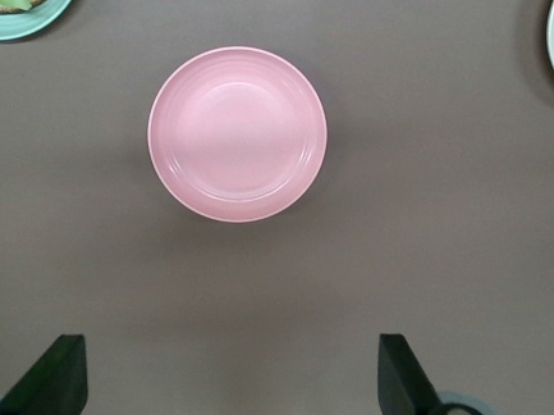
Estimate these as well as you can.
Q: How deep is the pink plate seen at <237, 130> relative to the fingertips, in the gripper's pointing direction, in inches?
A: 16.2 inches
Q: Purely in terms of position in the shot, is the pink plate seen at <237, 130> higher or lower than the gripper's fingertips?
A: higher
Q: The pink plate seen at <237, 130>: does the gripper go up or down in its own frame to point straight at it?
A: up
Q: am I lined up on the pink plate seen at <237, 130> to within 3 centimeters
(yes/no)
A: no
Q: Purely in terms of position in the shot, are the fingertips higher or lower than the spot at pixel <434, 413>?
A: higher
